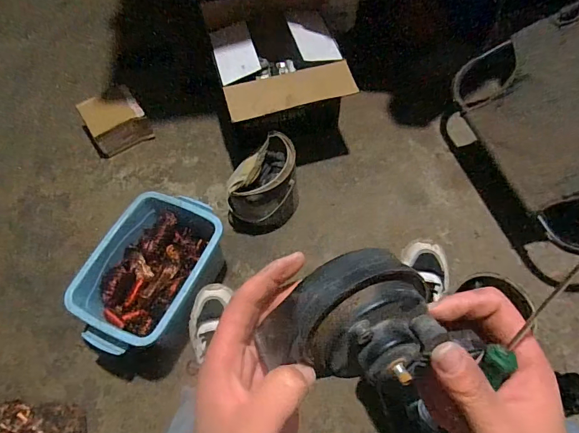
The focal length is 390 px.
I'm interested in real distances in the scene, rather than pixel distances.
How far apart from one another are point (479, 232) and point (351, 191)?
0.30 m

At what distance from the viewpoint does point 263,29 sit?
0.88 m

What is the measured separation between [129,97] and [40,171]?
289 mm

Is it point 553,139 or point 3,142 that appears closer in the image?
point 553,139

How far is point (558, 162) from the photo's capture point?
29.78 inches

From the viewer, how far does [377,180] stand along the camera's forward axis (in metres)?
0.94

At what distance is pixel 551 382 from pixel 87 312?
678 millimetres

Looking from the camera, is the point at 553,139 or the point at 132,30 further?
the point at 132,30

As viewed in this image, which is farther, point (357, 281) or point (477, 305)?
point (477, 305)

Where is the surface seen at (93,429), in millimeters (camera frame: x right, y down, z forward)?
(-357, 389, 709)

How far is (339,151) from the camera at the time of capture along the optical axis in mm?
991

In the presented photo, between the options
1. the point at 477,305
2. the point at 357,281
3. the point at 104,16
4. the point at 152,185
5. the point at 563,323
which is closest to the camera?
the point at 357,281

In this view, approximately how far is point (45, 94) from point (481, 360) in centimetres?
125.8

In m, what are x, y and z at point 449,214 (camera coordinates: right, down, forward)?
(0.364, -0.006, 0.886)

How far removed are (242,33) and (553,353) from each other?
906 mm

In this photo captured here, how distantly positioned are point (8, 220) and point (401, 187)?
3.071 feet

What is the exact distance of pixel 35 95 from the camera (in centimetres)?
110.2

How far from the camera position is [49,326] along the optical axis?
81.4 cm

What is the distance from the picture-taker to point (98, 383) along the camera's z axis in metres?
0.74

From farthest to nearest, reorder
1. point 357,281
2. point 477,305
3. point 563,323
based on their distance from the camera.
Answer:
1. point 563,323
2. point 477,305
3. point 357,281

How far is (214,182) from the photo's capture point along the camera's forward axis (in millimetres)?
960

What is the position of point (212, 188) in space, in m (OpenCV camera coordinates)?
(-0.187, -0.068, 0.953)

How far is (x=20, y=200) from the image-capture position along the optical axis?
3.122 feet
